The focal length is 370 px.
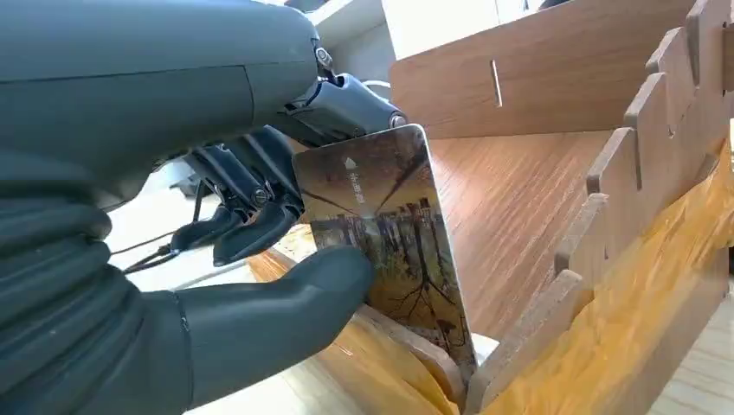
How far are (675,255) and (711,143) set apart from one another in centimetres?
4.6

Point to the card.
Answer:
[389, 251]

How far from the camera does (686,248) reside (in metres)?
0.126

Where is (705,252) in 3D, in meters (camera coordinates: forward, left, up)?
(0.137, -0.124, -0.016)

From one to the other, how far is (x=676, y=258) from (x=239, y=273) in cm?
33.1

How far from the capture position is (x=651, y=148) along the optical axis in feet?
0.355

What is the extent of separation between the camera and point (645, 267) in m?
0.111

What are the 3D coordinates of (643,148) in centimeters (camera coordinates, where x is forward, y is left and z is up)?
(10.5, -7.8, 1.8)

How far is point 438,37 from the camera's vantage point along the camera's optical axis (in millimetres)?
444

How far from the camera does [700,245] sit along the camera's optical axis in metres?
0.133

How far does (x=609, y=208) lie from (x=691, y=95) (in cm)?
5.9

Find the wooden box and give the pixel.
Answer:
(554, 191)

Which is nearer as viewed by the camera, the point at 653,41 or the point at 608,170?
the point at 608,170

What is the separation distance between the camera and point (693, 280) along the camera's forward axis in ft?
0.439

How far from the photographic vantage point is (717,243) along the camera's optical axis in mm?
142

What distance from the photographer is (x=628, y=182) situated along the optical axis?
0.338ft
